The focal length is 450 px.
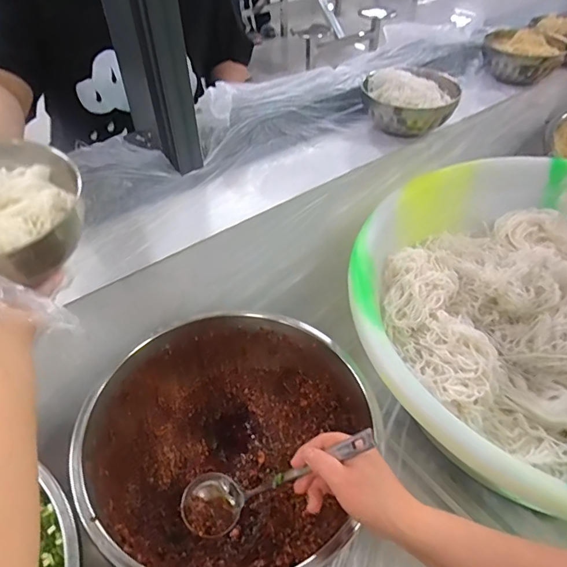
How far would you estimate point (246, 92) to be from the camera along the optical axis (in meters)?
0.822

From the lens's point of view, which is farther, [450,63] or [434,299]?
[450,63]

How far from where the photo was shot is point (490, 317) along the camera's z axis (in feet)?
2.349

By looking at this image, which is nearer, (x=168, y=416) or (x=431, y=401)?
(x=431, y=401)

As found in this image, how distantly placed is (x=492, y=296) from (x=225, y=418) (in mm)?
455

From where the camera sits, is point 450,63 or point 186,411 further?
point 450,63

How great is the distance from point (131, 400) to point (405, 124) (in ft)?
1.999

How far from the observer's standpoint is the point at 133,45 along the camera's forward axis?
591 mm

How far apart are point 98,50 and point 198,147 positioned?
243 millimetres

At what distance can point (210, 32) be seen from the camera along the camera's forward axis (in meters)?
0.851

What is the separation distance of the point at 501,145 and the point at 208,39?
25.64 inches

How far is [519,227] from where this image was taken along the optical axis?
2.657 ft

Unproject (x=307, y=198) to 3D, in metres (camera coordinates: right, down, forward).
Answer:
(0.039, -0.138, 0.728)

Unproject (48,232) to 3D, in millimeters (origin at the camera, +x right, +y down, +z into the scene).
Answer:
(-213, -46, 407)

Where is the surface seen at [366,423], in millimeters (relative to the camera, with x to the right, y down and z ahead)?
(103, 175, 560)

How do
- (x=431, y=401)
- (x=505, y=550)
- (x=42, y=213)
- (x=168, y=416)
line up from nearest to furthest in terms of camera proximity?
(x=505, y=550), (x=42, y=213), (x=431, y=401), (x=168, y=416)

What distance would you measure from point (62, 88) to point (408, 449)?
0.805 m

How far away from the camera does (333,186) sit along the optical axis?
0.745 meters

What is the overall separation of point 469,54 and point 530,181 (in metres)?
0.319

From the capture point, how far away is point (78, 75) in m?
0.746

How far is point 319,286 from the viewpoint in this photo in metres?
0.792

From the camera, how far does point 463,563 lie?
1.133ft

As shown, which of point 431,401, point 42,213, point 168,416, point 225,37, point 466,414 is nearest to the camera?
point 42,213
